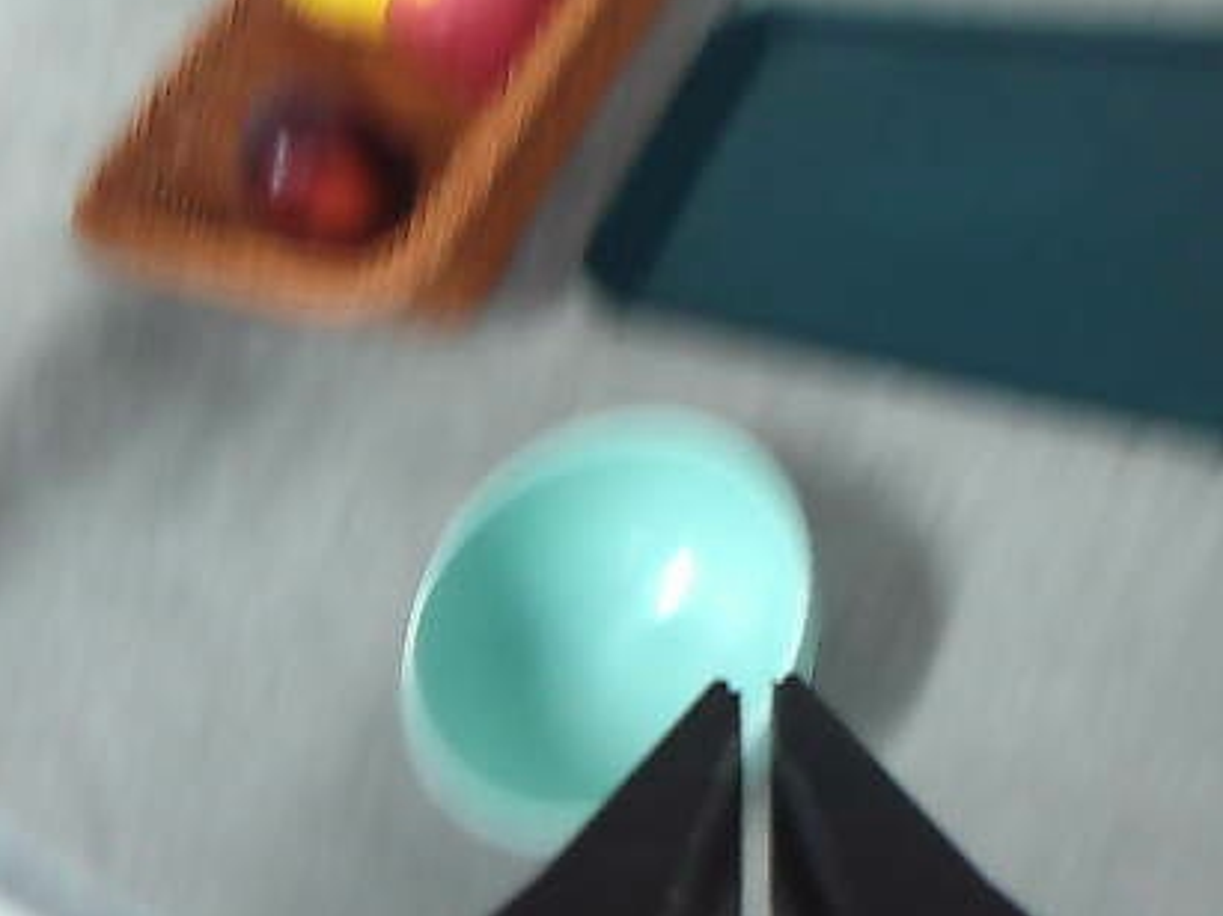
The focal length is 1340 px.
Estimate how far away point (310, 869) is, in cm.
41.9
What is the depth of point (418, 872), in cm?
40.7
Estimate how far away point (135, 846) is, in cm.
44.7
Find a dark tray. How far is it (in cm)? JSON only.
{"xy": [1132, 218], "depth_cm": 42.9}
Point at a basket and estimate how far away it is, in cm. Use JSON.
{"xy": [162, 212], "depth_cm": 56.4}
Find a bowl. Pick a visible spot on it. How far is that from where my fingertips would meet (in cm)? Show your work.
Where the fingertips would meet: at (760, 722), depth ≈ 12.3 cm
Bowl: at (623, 566), depth ≈ 42.4 cm
Forward = object depth - fingertip depth = 42.4 - 12.3 = 30.1 cm
Right of the fingertips ≈ -4.1 cm
Down from the fingertips ≈ 2.3 cm
Total distance = √(forward² + right² + down²) = √(30.1² + (-4.1)² + 2.3²) = 30.5 cm
